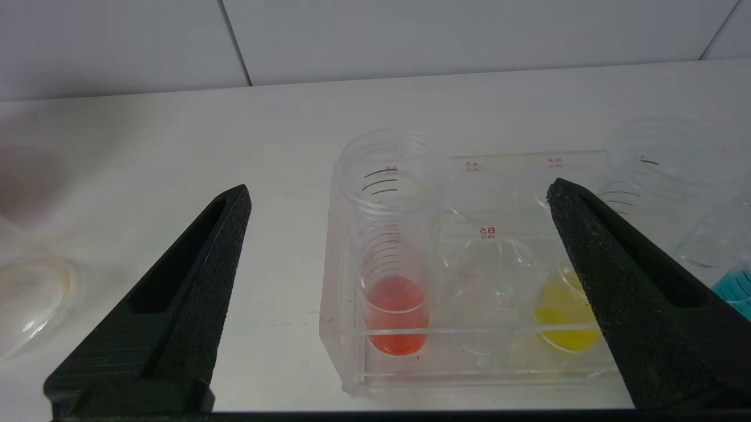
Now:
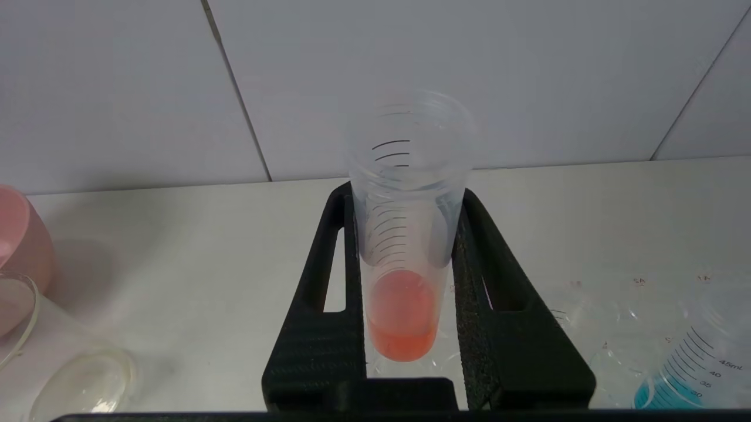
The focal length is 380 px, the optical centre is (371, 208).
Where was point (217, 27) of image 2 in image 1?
out of view
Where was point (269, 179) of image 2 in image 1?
[249, 84]
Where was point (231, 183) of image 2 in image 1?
[204, 90]
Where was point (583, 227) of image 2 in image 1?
[617, 129]
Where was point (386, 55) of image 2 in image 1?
out of view
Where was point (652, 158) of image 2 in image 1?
[701, 57]
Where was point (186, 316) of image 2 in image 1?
[141, 224]
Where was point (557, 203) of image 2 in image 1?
[585, 104]
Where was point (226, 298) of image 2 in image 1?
[189, 204]
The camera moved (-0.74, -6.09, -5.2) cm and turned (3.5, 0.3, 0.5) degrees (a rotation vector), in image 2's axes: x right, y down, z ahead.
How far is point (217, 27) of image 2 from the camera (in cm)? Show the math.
Match in image 1: out of view, so can't triangulate
Estimated depth ≈ 28.8 cm
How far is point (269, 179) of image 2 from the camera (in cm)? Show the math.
Match in image 1: (249, 84)
Lens distortion: small
Without the rotation = (249, 84) rotated by (-3.5, -0.3, -0.5) degrees = (248, 110)
Parallax in y = 110 − 179 = -69 px
Pixels from centre = 110 − 208 = -98 px
Depth = (focal length × move down − pixels from centre × move ahead) ÷ parallax = (380 × (-6.09) − (-98) × (-5.2)) ÷ (-69) = (-2314.2 − 509.6) ÷ (-69) = -2823.8 ÷ (-69) = 40.9 cm
